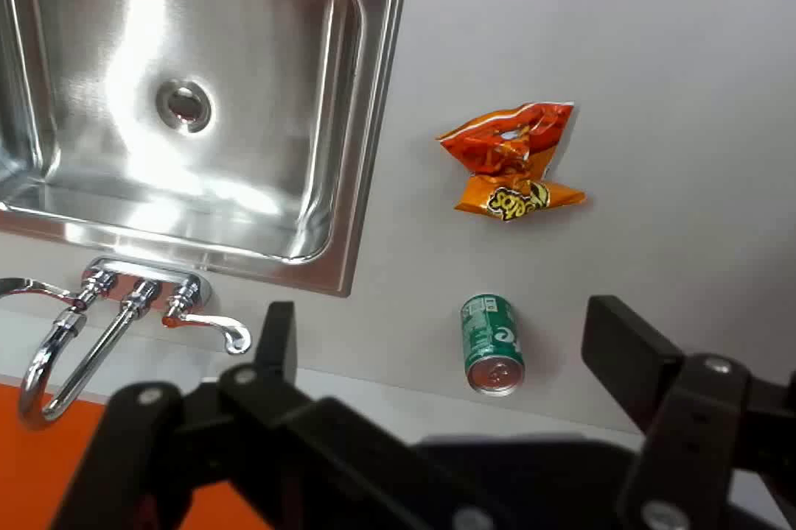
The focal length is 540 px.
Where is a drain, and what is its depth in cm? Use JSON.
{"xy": [181, 98], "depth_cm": 63.6}
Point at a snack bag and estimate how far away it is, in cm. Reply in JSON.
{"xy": [502, 144], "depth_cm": 45.4}
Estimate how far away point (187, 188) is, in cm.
67.8
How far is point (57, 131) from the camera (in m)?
0.675
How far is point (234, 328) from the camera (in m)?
0.609
